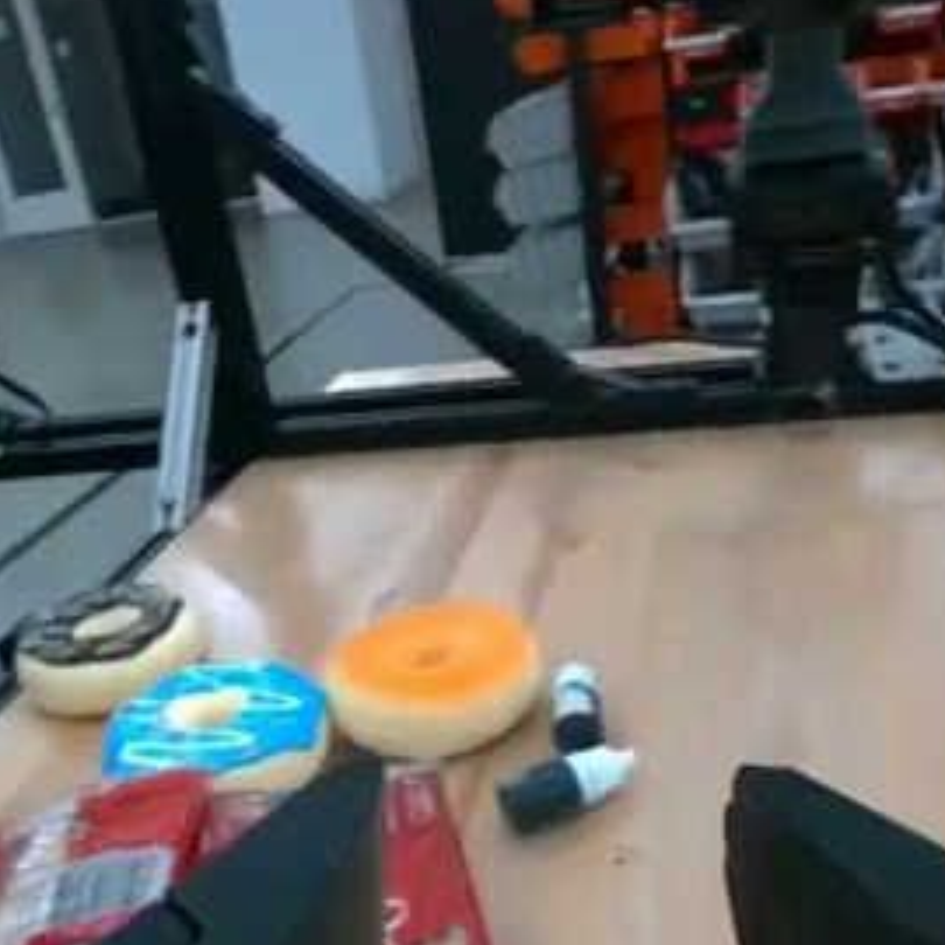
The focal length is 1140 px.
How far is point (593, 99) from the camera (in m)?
2.480
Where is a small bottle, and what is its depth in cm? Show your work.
Pixel: (558, 789)
Edge pixels: (505, 816), (630, 753)
Apparent size = √((630 − 505)² + (816 − 753)²) = 140 px
True size ≈ 4.8 cm
Depth = focal length × true size / apparent size = 1140 × 4.8 / 140 = 39.1 cm
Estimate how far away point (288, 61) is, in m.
4.888
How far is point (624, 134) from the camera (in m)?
2.486
